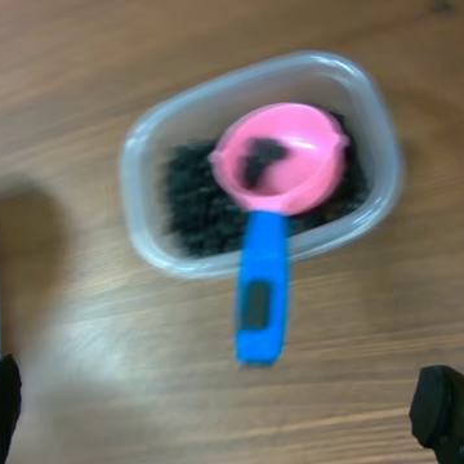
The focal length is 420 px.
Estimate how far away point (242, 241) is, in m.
0.270
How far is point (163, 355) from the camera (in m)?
0.312
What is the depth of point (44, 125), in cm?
39.3
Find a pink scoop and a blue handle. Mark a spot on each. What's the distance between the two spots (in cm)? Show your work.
Pink scoop: at (295, 121), depth ≈ 27.1 cm
Blue handle: at (263, 263), depth ≈ 21.5 cm
Difference in the image plane ≈ 9.1 cm
Depth difference = 27.1 − 21.5 = 5.6 cm
Distance = √(difference in the image plane² + depth difference²) = √(9.1² + 5.6²) = 10.7 cm
